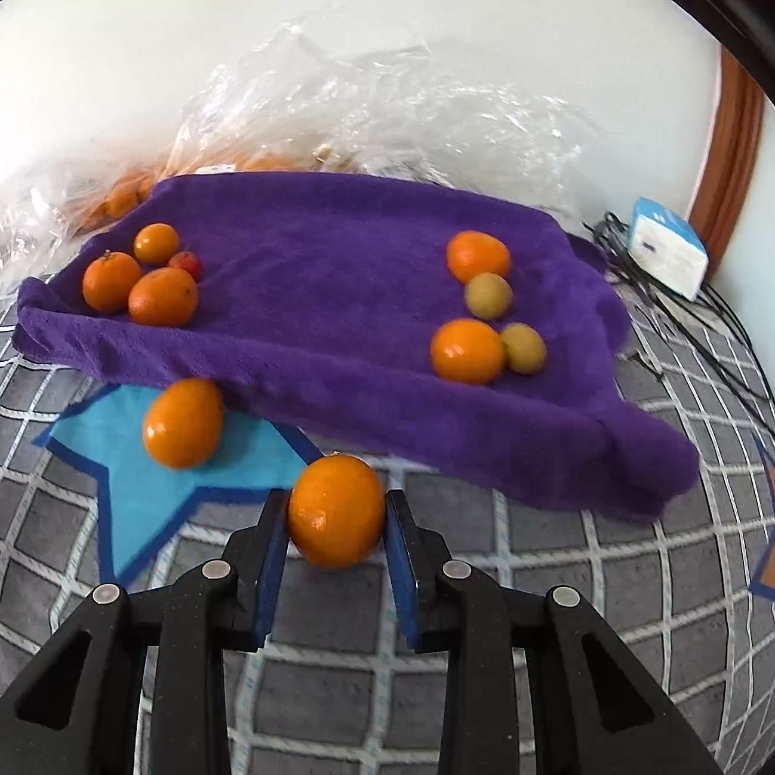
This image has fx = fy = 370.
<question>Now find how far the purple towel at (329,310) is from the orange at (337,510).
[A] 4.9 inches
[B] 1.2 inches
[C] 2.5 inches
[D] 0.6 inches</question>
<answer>A</answer>
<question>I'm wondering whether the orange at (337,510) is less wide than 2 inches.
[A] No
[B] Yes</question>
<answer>B</answer>
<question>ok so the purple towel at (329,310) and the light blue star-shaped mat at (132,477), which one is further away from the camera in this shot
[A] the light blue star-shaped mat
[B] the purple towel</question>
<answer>B</answer>
